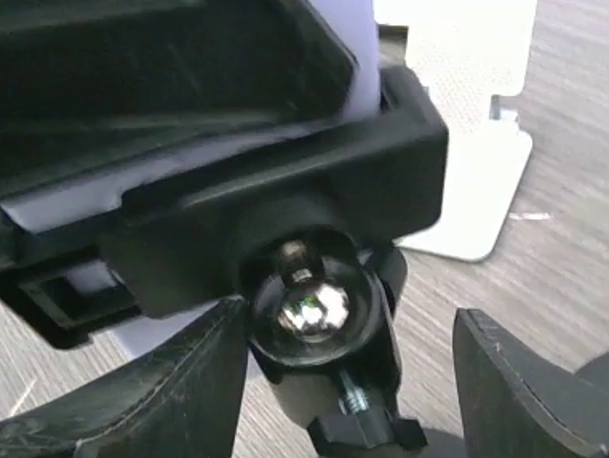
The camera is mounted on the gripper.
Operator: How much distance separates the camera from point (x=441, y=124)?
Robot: 12.3 cm
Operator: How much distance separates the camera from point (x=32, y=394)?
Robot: 33.7 cm
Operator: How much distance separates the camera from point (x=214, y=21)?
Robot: 9.3 cm
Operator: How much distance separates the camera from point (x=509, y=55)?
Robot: 31.7 cm
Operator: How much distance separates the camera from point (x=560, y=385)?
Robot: 9.1 cm
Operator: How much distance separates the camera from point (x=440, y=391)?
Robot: 28.5 cm
